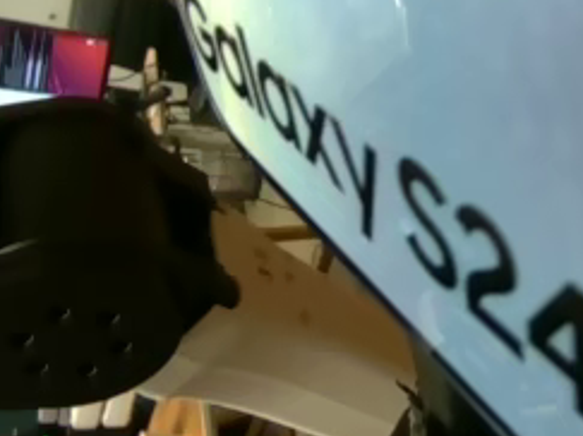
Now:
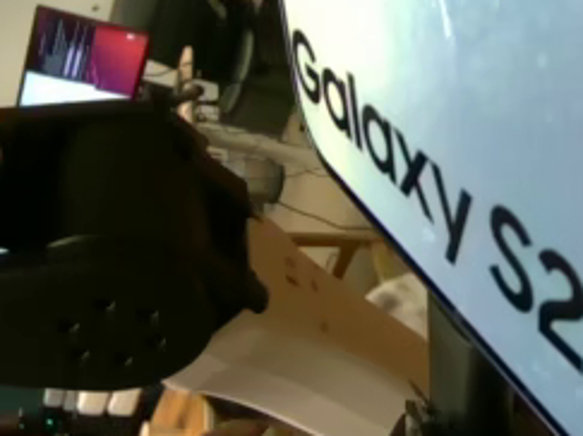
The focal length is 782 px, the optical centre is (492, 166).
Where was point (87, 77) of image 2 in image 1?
[50, 88]
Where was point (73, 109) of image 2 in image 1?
[10, 110]
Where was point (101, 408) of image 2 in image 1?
[95, 421]
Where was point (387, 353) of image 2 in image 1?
[378, 341]
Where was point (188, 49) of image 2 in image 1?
[151, 50]
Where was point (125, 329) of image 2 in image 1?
[89, 344]
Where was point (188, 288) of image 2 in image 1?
[152, 294]
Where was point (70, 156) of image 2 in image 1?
[12, 164]
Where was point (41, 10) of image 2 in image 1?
out of view
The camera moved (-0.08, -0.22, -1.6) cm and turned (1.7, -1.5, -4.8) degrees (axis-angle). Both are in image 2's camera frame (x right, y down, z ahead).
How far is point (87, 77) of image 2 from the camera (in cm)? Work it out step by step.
Same point in image 1: (50, 88)
Lens distortion: small
Corrected for the turn = (50, 88) rotated by (-1.7, 1.5, 4.8) degrees = (85, 77)
Disparity in x = 85 - 87 = -2 px, too small to triangulate
Estimated depth ≈ 288.6 cm
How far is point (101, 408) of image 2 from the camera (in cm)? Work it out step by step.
Same point in image 1: (95, 421)
Lens distortion: small
Corrected for the turn = (95, 421) rotated by (-1.7, 1.5, 4.8) degrees = (96, 410)
Disparity in x = 96 - 101 = -5 px, too small to triangulate
Estimated depth ≈ 178.3 cm
